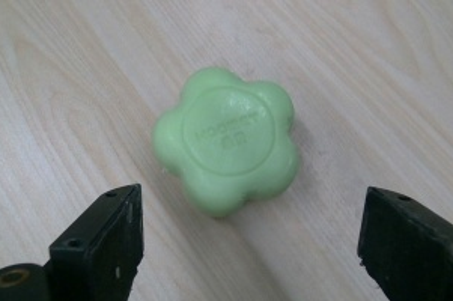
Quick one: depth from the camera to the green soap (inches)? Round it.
Maybe 5 inches.
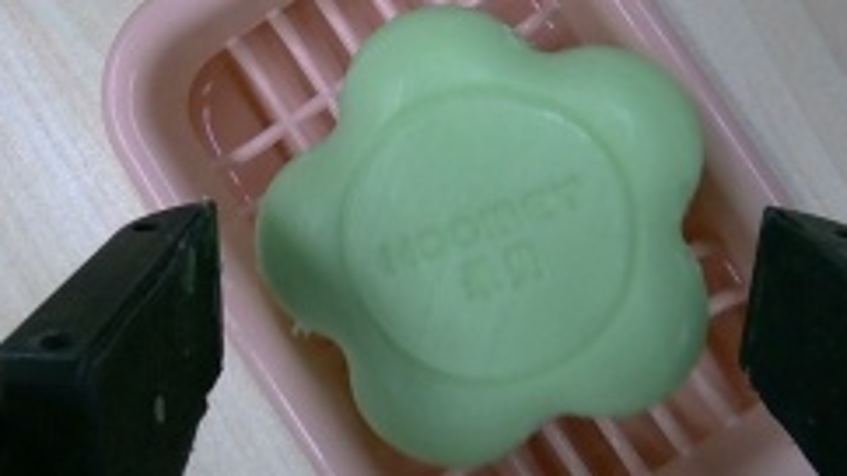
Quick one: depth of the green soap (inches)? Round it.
Maybe 4 inches.
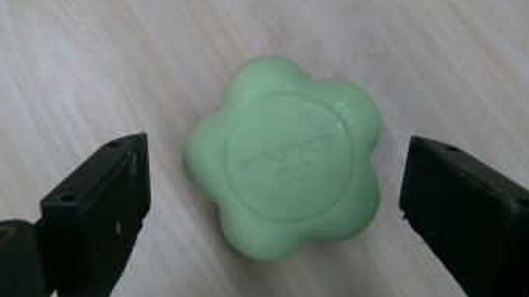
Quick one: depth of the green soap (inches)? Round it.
Maybe 4 inches.
